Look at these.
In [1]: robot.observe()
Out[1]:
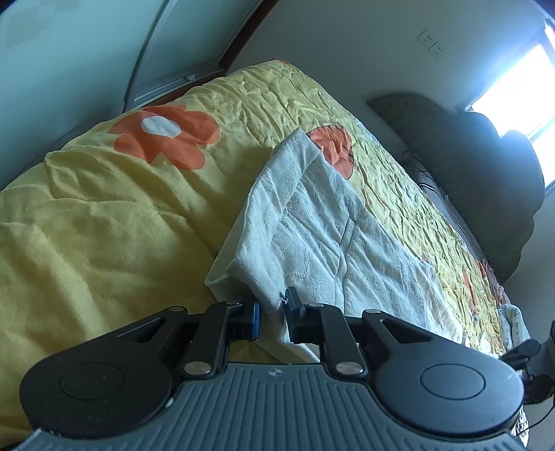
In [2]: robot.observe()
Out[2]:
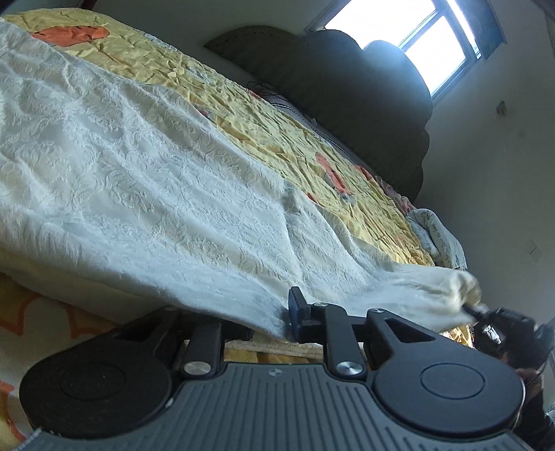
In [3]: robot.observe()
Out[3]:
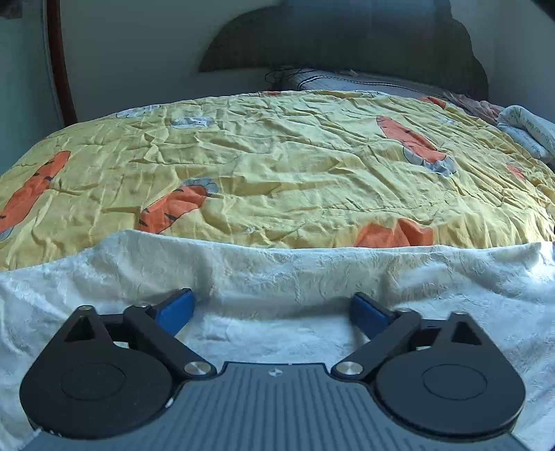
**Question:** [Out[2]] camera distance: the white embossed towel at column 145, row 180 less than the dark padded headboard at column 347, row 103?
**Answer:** Yes

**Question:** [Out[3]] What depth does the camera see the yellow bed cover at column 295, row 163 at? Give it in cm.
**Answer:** The depth is 27.7 cm.

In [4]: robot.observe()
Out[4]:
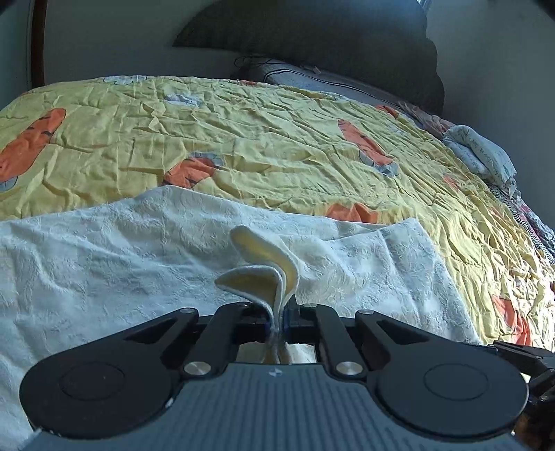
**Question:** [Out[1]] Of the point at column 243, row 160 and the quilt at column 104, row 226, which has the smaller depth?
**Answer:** The nearer one is the quilt at column 104, row 226.

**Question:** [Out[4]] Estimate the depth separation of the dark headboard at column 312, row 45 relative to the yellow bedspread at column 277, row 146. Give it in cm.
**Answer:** by 78.6 cm

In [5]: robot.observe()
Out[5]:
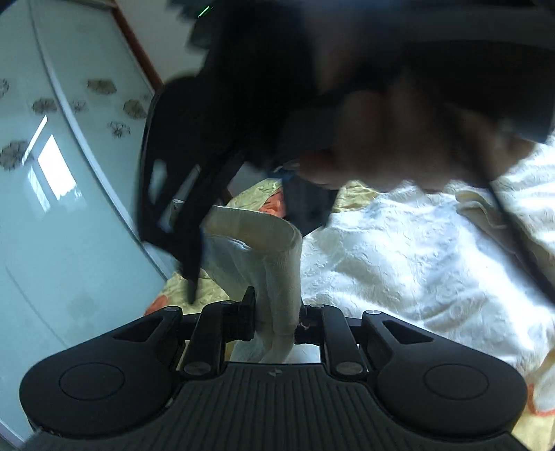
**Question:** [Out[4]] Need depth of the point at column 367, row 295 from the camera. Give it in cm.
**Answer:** Its depth is about 21.1 cm.

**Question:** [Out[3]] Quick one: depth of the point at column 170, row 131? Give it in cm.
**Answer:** Around 36.0 cm.

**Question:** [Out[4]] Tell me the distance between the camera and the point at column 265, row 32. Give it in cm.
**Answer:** About 103.5 cm from the camera.

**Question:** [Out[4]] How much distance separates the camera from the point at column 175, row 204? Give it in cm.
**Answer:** The point at column 175, row 204 sits about 20.8 cm away.

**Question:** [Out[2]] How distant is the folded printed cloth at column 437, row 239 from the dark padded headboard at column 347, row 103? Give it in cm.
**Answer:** Looks like 98.0 cm.

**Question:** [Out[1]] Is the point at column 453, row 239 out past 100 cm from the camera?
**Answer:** No

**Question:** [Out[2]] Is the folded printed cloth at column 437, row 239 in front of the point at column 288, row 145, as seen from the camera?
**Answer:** No

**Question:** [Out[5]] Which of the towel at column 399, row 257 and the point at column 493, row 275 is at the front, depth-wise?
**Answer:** The point at column 493, row 275, it seems.

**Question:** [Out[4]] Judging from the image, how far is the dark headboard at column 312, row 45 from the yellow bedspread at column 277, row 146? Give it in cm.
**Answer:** roughly 121.5 cm

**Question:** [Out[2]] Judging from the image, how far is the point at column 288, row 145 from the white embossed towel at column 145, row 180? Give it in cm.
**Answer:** Best guess: 35.9 cm.

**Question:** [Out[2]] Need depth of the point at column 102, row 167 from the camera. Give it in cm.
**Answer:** Close to 13.2 cm.

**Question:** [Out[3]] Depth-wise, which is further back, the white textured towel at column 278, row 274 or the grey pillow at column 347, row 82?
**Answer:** The more distant is the grey pillow.

